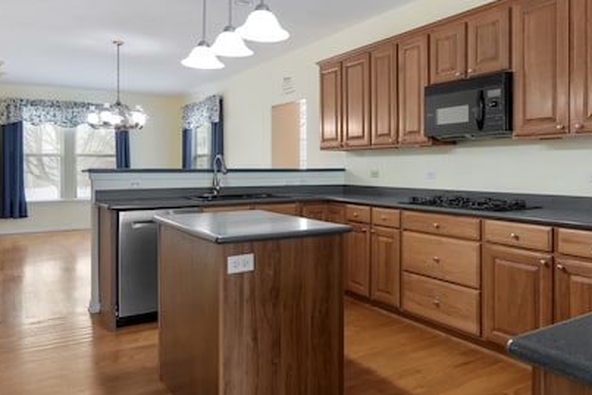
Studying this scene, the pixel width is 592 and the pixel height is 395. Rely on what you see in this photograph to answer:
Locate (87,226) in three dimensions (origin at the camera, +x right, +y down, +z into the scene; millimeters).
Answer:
(-3779, 534, 9694)

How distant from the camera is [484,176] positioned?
376 cm

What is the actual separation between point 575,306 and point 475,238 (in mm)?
706

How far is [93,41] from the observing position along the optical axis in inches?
240

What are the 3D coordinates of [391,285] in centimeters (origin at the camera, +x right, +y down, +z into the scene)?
(72, 66, 376)

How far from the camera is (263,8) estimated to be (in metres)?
2.45

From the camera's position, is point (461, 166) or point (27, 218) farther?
point (27, 218)

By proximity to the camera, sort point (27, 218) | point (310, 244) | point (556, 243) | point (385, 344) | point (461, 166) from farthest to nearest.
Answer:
point (27, 218) → point (461, 166) → point (385, 344) → point (556, 243) → point (310, 244)

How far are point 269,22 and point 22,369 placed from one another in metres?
2.34

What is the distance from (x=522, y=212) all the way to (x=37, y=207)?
8518 millimetres

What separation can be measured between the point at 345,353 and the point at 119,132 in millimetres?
7708

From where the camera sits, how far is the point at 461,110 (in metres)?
3.46

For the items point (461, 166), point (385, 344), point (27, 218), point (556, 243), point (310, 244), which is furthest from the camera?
point (27, 218)

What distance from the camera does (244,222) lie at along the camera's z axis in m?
2.41

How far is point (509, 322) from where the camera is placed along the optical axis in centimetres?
285

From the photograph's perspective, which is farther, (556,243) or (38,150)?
(38,150)

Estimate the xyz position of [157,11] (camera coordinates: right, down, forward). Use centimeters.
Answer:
(-126, -173, 484)

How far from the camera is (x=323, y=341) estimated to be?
2.24m

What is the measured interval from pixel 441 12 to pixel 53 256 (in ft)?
18.2

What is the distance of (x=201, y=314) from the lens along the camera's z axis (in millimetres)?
2175

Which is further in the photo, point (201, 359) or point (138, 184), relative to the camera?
point (138, 184)

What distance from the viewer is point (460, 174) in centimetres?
396

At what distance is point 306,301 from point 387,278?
5.75ft
